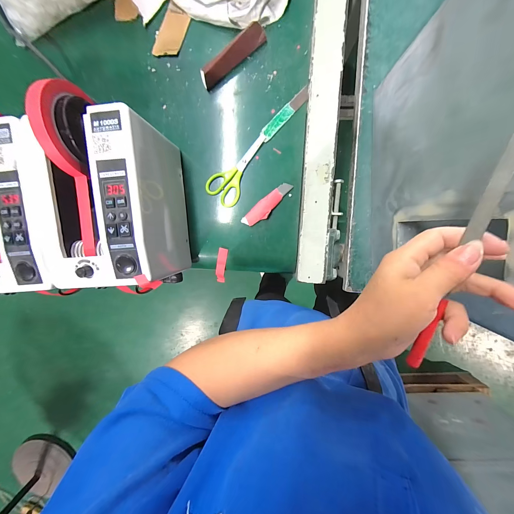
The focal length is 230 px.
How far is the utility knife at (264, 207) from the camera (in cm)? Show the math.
Opposite edges: (247, 225), (288, 183)
Real size parallel to the image plane: about 10.0 cm
Size in pixels = sqrt((288 - 247)^2 + (225 - 183)^2) = 59 px
Distance from the camera = focal length * real size / size in pixels = 230 * 10.0 / 59 = 39.0 cm
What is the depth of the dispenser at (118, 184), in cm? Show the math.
Opposite edges: (68, 80), (110, 287)
Real size parallel to the image plane: about 30.5 cm
Size in pixels = sqrt((110 - 68)^2 + (287 - 80)^2) = 211 px
Distance from the camera = focal length * real size / size in pixels = 230 * 30.5 / 211 = 33.2 cm
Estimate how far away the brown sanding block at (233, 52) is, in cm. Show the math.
Opposite edges: (202, 81), (263, 28)
Real size parallel to the image plane: about 12.7 cm
Size in pixels = sqrt((263 - 202)^2 + (81 - 28)^2) = 81 px
Distance from the camera = focal length * real size / size in pixels = 230 * 12.7 / 81 = 36.1 cm
